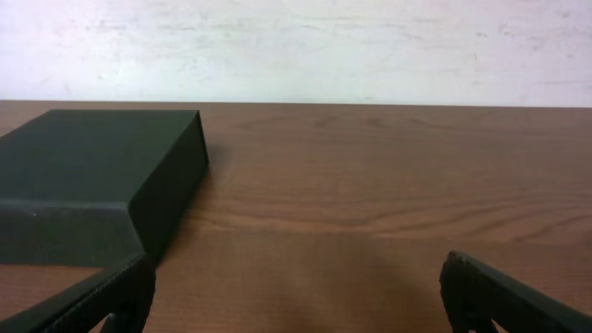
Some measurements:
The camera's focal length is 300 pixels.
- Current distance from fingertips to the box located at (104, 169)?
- 24.8 centimetres
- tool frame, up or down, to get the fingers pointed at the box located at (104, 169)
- down
